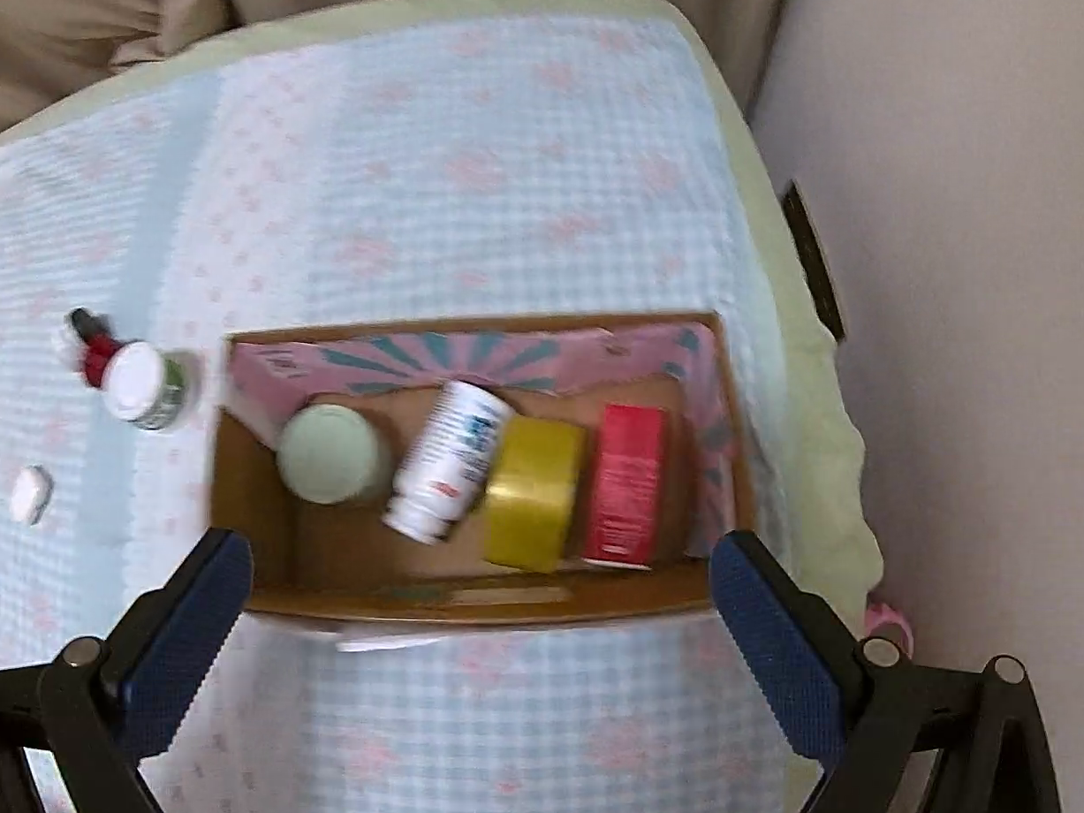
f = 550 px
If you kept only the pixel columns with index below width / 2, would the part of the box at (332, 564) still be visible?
yes
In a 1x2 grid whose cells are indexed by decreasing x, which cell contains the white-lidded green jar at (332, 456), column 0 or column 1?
column 1
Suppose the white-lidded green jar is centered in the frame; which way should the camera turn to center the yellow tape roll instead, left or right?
right
